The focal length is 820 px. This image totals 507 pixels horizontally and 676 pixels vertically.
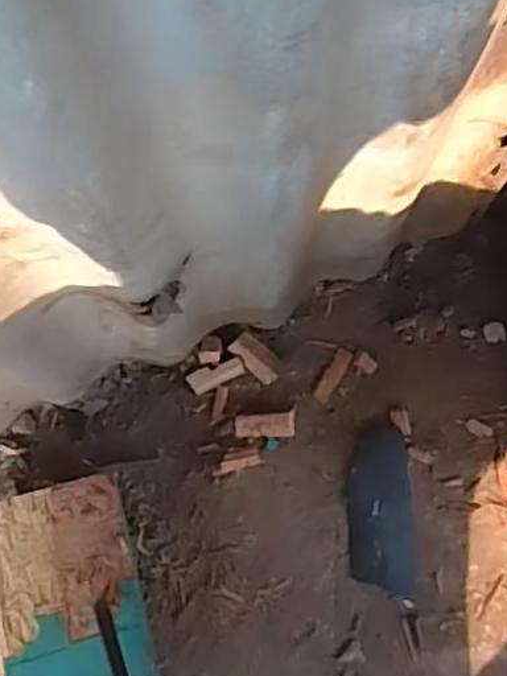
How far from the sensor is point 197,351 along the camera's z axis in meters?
0.605

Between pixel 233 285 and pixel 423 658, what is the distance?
28.8cm

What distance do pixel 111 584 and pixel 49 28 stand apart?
39.9 centimetres

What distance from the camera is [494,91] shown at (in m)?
0.411

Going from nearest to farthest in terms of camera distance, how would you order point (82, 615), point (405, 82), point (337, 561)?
point (405, 82) → point (82, 615) → point (337, 561)

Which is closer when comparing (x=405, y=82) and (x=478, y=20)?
(x=478, y=20)

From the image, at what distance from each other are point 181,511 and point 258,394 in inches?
3.91

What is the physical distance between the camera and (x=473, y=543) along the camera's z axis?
588 millimetres

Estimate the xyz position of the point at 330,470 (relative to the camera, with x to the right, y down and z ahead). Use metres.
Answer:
(0.054, 0.093, 0.588)

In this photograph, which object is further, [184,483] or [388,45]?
[184,483]

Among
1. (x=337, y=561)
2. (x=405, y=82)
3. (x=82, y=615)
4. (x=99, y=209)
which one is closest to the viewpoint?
(x=99, y=209)

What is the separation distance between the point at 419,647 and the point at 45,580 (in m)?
0.253

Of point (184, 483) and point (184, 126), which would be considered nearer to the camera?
point (184, 126)

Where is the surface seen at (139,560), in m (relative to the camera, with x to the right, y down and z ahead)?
(-0.080, 0.154, 0.577)

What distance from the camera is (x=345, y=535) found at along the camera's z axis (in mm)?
580

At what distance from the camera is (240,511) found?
0.583 metres

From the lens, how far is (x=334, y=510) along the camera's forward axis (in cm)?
58.3

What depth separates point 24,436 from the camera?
0.599 m

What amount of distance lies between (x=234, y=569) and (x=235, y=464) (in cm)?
7.1

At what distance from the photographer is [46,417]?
599 millimetres

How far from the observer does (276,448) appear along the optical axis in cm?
59.0

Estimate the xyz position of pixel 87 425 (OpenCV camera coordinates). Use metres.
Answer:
(-0.122, 0.063, 0.596)

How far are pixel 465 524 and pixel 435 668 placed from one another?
3.79 inches
